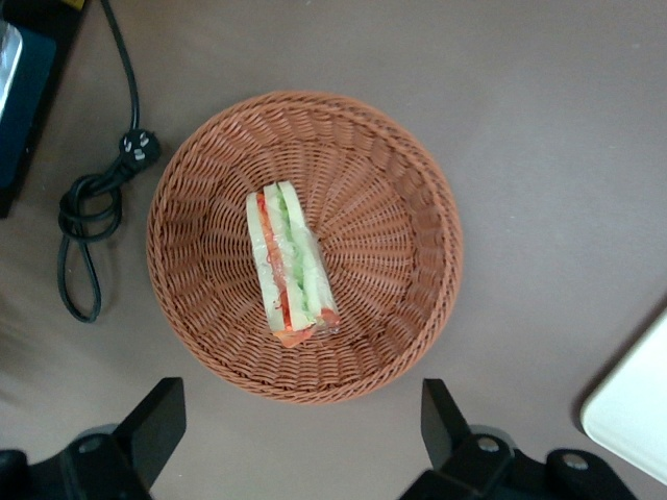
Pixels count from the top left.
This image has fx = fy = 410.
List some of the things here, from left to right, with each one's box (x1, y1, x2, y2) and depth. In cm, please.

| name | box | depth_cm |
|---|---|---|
| black power cable | [57, 0, 160, 323] | 39.2 |
| brown wicker basket | [147, 92, 463, 403] | 39.8 |
| wrapped sandwich | [246, 182, 340, 348] | 31.8 |
| white tray | [582, 311, 667, 484] | 43.4 |

